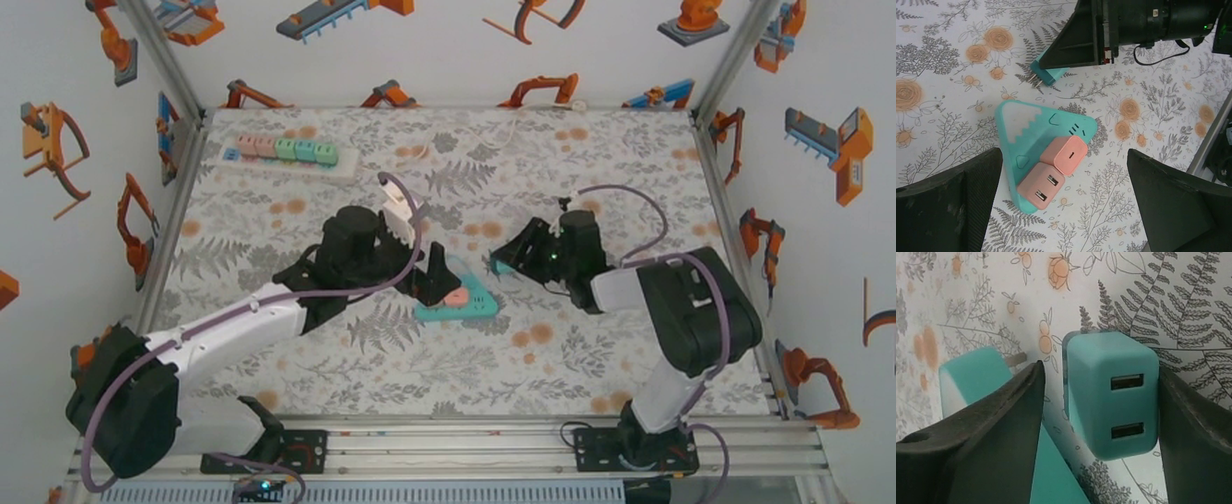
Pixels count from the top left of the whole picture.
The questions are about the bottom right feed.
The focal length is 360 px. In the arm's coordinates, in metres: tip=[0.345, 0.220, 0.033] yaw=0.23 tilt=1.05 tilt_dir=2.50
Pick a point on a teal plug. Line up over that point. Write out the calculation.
Teal plug: at (1113, 403)
Spot straight below the gripper: (1098, 373)
Offset right in the picture ≈ 0.019 m
Offset up in the picture ≈ -0.006 m
Picture right, in the arm's axes = (cos(yaw), sin(yaw)) = (cos(0.23), sin(0.23)) = (0.974, 0.228)
Picture up, in the arm's axes = (-sin(yaw), cos(yaw)) = (-0.228, 0.974)
Move = offset right · picture right + offset up · picture up = 0.019 · (0.974, 0.228) + (-0.006) · (-0.228, 0.974) = (0.020, -0.002) m
Target = tip + move = (0.345, 0.220) + (0.020, -0.002) = (0.365, 0.218) m
Distance to move = √(0.020² + (-0.002)²) = 0.02010 m
Lined up already (within 0.02 m)? 0.02010 ≥ 0.02, so no
